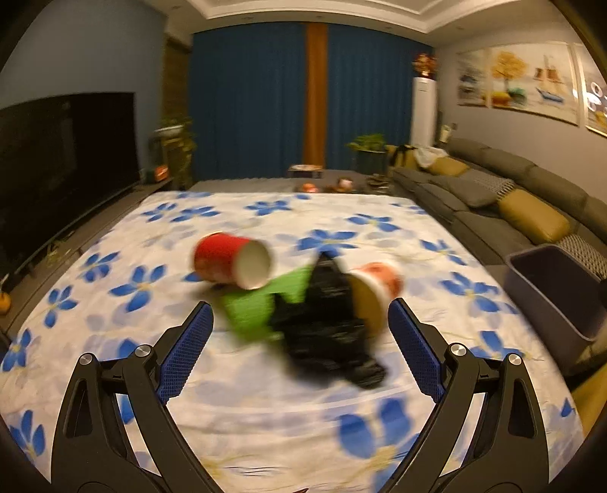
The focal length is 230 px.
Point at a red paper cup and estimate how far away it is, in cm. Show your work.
Position in the image: (226, 259)
Opposite edges: (227, 283), (238, 236)
Apparent size = √((238 - 227)² + (283 - 236)²) = 48 px
Real size ≈ 5.0 cm
Distance = focal length × real size / apparent size = 230 × 5.0 / 48 = 24.0 cm
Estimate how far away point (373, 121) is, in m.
2.93
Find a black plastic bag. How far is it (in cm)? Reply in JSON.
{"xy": [323, 334], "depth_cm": 17.5}
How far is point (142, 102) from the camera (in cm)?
162.4
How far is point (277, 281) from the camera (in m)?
0.25
